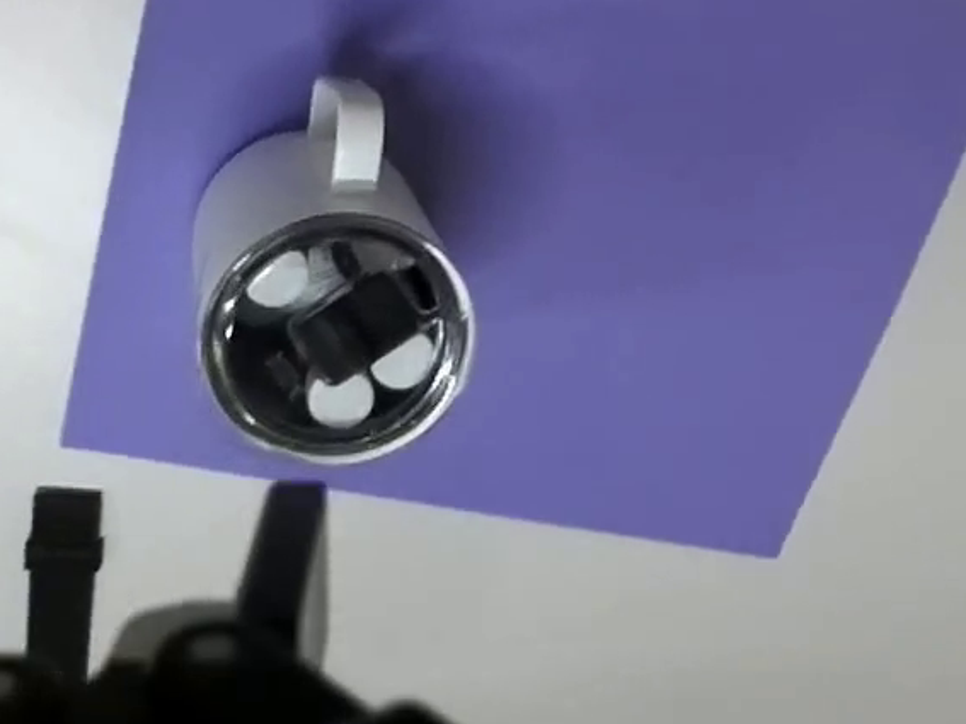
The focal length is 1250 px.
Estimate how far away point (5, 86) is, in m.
0.426
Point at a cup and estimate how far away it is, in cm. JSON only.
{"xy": [249, 189], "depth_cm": 40.7}
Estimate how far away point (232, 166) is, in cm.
43.7
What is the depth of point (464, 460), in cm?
53.2
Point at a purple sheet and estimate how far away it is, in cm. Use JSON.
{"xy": [702, 198], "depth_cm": 49.8}
